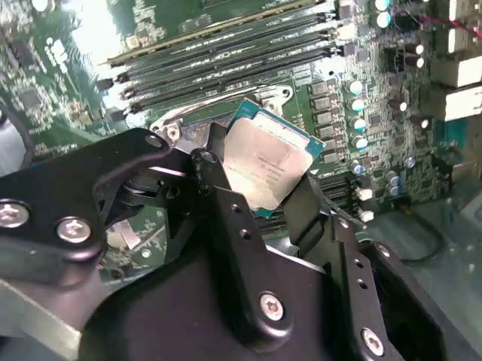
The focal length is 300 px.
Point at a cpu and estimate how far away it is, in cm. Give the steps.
Pixel: (263, 159)
Edge pixels: (225, 138), (298, 181)
Size in the image = √((298 - 225)² + (181 - 138)²) = 85 px
Real size ≈ 4.1 cm
Depth = focal length × real size / size in the image = 300 × 4.1 / 85 = 14.5 cm
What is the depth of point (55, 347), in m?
0.057
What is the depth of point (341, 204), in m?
0.241
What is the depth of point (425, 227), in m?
0.223
